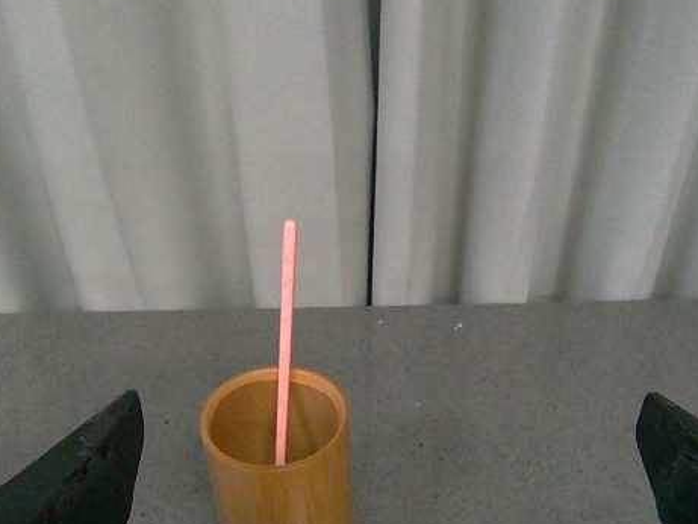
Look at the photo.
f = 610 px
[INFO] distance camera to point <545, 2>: 52cm
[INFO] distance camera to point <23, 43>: 51cm
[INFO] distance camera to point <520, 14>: 54cm
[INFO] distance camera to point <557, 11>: 51cm
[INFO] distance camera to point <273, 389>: 36cm
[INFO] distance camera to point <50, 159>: 57cm
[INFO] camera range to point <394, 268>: 64cm
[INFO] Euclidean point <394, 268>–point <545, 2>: 29cm
